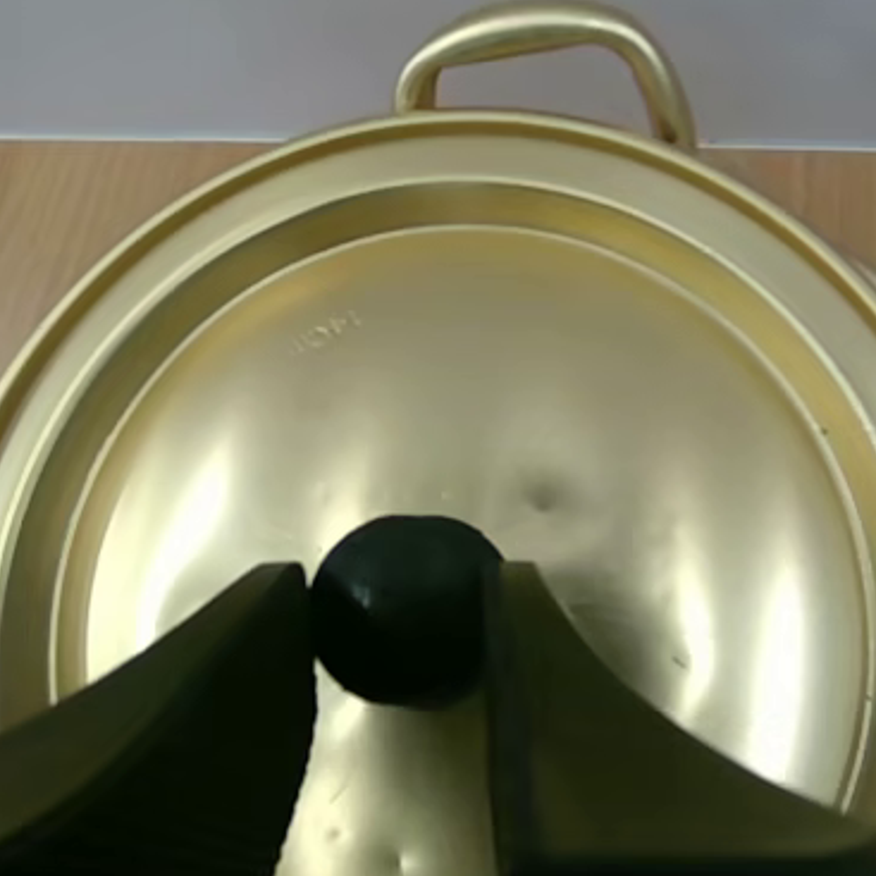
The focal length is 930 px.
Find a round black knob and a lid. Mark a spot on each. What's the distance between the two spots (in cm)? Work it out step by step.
Round black knob: pixel (397, 593), depth ≈ 12.0 cm
Lid: pixel (523, 325), depth ≈ 15.5 cm
Gap in the image plane ≈ 4.0 cm
Depth gap = 15.5 − 12.0 = 3.5 cm
Total distance = √(gap in the image plane² + depth gap²) = √(4.0² + 3.5²) = 5.3 cm
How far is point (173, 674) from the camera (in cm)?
8.8
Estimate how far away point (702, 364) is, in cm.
14.7
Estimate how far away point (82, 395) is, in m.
0.154
